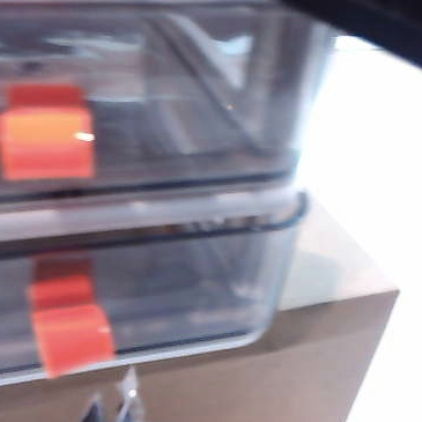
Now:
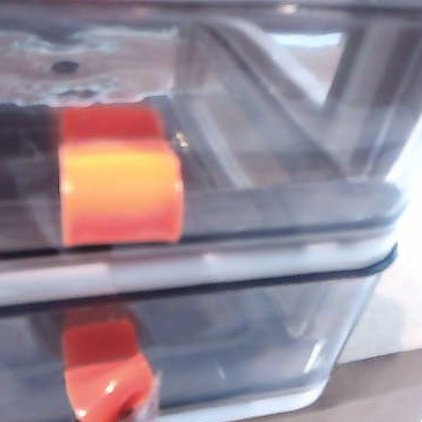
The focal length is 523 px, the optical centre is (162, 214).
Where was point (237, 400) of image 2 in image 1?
[187, 336]
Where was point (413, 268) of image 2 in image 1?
[353, 235]
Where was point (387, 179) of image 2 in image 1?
[287, 141]
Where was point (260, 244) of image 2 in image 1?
[188, 197]
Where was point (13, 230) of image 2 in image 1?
out of view
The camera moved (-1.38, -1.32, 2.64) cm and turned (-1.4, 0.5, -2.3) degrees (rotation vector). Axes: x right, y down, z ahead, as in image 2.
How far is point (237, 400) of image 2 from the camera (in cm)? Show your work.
Same point in image 1: (187, 336)
Lens distortion: small
Without the rotation = (187, 336) rotated by (1.4, -0.5, 2.3) degrees = (178, 323)
Parallax in y = 323 - 400 = -77 px
Pixels from centre = 323 - 214 = 109 px
Depth = (focal length * move down - pixels from centre * move ahead) / parallax = (523 * (-1.32) - 109 * 2.64) / (-77) = (-690.36 - 287.76) / (-77) = -978.12 / (-77) = 12.7 cm
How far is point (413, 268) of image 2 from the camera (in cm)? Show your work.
Same point in image 1: (353, 235)
Lens distortion: small
Without the rotation = (353, 235) rotated by (1.4, -0.5, 2.3) degrees = (347, 230)
Parallax in x = 347 - 413 = -66 px
Pixels from centre = 347 - 162 = 185 px
Depth = (focal length * move right - pixels from centre * move ahead) / parallax = (523 * (-1.38) - 185 * 2.64) / (-66) = (-721.74 - 488.4) / (-66) = -1210.14 / (-66) = 18.3 cm
